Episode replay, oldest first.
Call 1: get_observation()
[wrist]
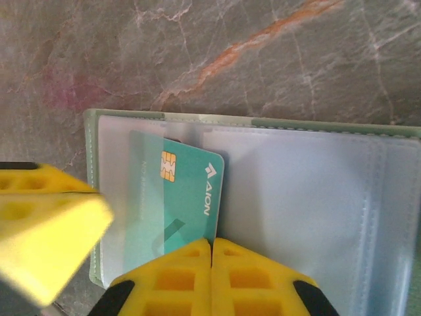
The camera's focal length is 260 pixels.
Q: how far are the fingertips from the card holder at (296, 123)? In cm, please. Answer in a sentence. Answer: The Euclidean distance from the gripper fingertips to the card holder at (296, 123) is 5.4 centimetres.
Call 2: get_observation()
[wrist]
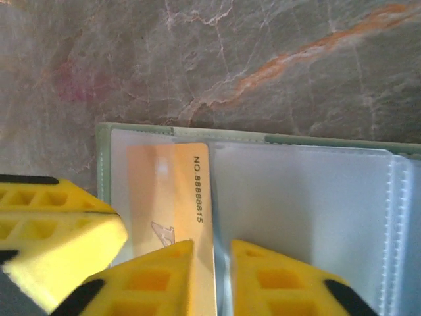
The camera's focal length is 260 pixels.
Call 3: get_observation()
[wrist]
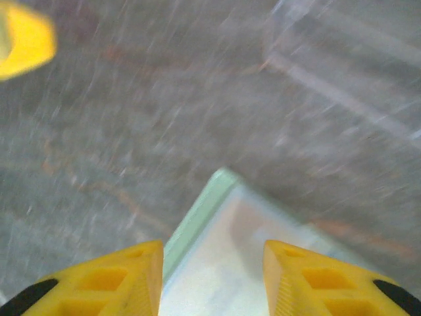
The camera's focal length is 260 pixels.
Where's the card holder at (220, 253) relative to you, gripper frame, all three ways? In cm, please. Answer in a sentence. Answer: The end effector reaches the card holder at (220, 253) with its fingertips after moving 0.4 centimetres to the right, 4.1 centimetres down and 3.8 centimetres forward.
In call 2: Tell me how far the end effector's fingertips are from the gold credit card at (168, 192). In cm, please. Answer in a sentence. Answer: The distance separating the gold credit card at (168, 192) from the fingertips is 3.3 centimetres.
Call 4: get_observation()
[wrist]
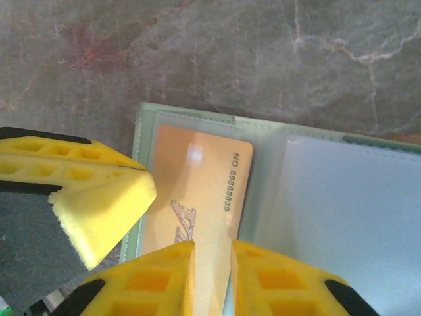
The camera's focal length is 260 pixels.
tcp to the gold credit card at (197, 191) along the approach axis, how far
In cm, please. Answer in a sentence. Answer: The approach-axis offset between the TCP and the gold credit card at (197, 191) is 3.1 centimetres.
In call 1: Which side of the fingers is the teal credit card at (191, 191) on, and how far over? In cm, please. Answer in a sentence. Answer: Seen from the wrist camera, the teal credit card at (191, 191) is offset from the fingertips by 0.9 centimetres to the left.
